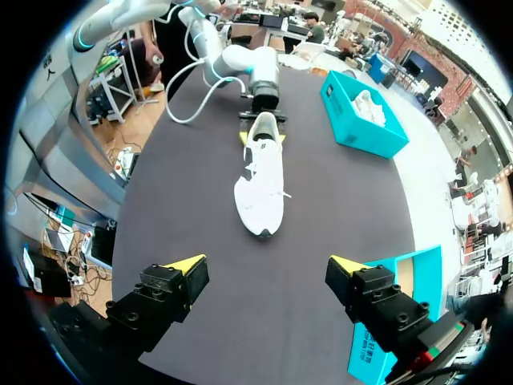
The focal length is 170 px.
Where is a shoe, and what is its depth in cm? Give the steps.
Position in the image: (259, 192)
Edge pixels: (239, 178), (282, 171)
Span in the image = √((282 - 239)² + (178 - 171)²) = 44 px
True span ≈ 9.8 cm
Depth = focal length × true span / span in the image = 170 × 9.8 / 44 = 37.9 cm
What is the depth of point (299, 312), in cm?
31.9
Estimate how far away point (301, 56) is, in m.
1.652
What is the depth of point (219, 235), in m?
0.361
